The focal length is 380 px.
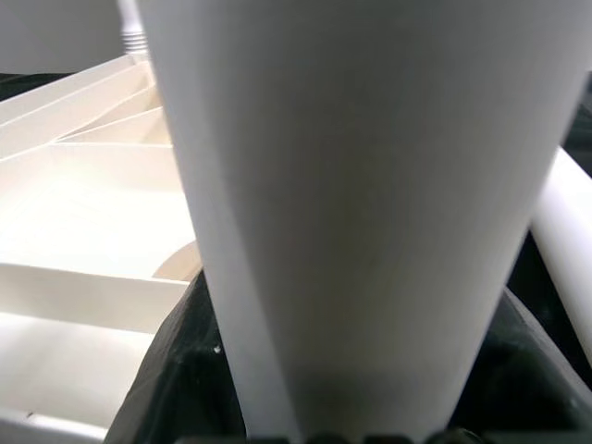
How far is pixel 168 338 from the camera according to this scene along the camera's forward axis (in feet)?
0.203

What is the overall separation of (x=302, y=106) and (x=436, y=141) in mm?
17

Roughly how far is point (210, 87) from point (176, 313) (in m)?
0.040

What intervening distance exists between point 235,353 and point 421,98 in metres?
0.047

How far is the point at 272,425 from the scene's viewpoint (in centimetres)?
6.2

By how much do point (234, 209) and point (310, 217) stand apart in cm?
1.1

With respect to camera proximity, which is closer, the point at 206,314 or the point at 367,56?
the point at 367,56

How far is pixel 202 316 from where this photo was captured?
0.209 feet

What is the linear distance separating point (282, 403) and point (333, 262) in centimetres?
2.6

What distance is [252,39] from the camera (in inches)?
1.69

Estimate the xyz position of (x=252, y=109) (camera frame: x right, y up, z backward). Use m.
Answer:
(-0.005, 0.013, -0.047)

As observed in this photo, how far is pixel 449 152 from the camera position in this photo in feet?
0.153

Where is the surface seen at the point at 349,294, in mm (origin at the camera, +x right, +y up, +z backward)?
(8, -12, -56)

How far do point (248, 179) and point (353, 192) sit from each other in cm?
1.4

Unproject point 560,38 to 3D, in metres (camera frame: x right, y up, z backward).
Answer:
(0.030, 0.020, -0.042)

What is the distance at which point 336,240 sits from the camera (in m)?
0.052

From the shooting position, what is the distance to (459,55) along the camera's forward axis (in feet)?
0.136

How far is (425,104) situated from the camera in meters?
0.044

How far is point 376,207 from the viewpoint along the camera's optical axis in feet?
0.162
